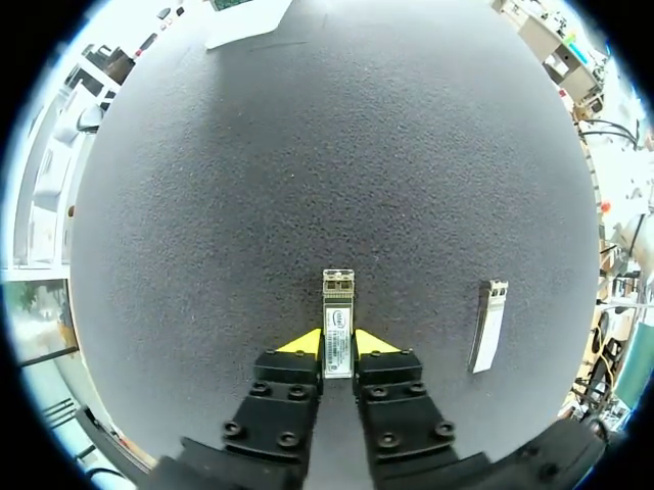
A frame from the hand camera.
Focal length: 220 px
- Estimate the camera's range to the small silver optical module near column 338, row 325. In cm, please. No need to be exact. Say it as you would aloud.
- Ten centimetres.
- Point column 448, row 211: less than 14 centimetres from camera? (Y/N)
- Y.
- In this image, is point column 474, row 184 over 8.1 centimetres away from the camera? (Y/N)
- Y.
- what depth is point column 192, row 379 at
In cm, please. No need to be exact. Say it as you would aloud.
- Ten centimetres.
